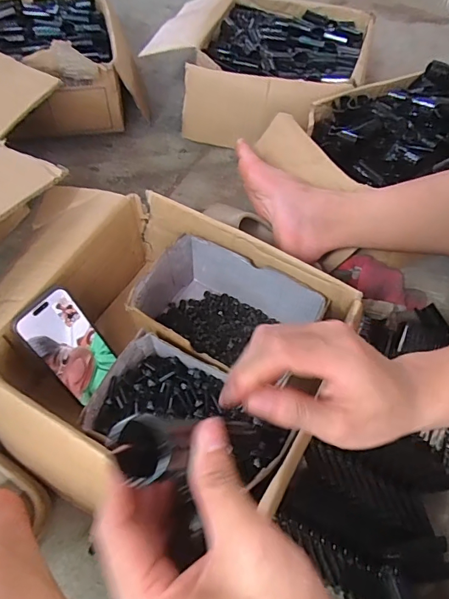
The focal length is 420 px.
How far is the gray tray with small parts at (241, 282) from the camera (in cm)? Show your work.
Opposite edges: (130, 310), (322, 295)
Actual size parallel to the image plane ≈ 24.7 cm
Size in pixels = √((322 − 130)² + (310 − 295)²) = 193 px
Depth = focal length × actual size / size in pixels = 420 × 24.7 / 193 = 53.8 cm
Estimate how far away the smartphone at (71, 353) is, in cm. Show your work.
Opposite edges: (34, 303), (103, 380)
Actual size parallel to the image plane ≈ 12.0 cm
Size in pixels = √((103 − 34)² + (380 − 303)²) = 103 px
Depth = focal length × actual size / size in pixels = 420 × 12.0 / 103 = 48.9 cm
